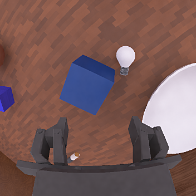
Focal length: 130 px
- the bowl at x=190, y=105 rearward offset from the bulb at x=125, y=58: 4 cm
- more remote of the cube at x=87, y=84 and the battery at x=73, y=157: the battery
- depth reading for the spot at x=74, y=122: 25 cm
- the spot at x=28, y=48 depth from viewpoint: 19 cm
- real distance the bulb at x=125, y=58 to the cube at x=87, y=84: 6 cm
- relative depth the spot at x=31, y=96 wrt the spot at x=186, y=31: 9 cm
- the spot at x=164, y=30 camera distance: 15 cm
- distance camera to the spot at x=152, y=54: 17 cm
